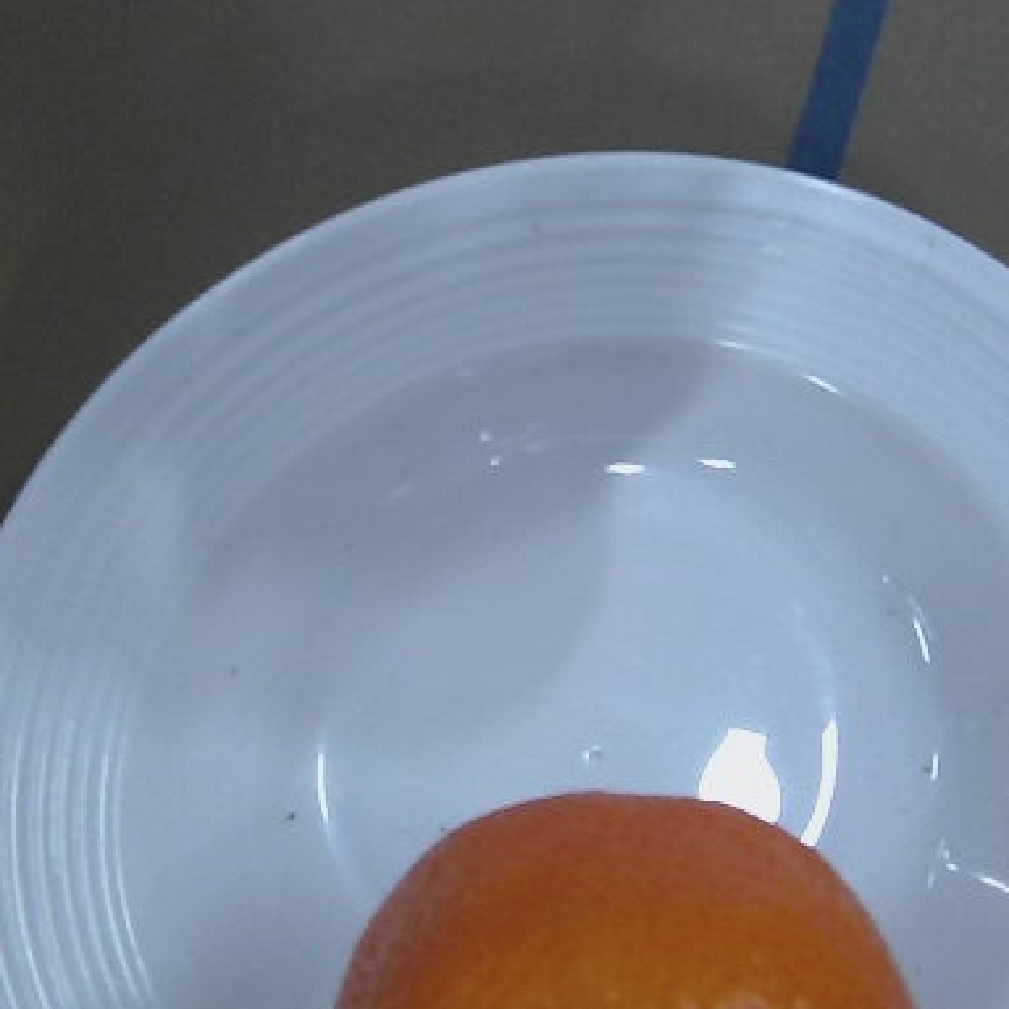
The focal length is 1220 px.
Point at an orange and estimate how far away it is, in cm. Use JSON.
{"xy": [582, 931], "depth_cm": 14.2}
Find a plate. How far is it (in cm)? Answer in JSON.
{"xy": [582, 471], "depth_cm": 21.3}
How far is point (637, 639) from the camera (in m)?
0.228
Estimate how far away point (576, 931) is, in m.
0.142
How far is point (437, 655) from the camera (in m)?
0.224
